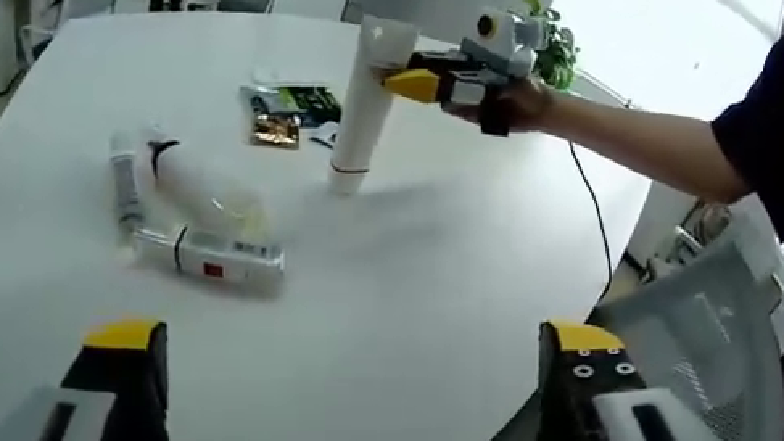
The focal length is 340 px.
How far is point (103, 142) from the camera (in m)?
0.32
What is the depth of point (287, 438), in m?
0.16
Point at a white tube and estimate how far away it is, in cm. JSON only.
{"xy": [385, 44], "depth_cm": 27.8}
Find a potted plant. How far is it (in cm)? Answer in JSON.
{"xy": [556, 61], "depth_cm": 91.9}
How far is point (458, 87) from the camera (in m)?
0.30
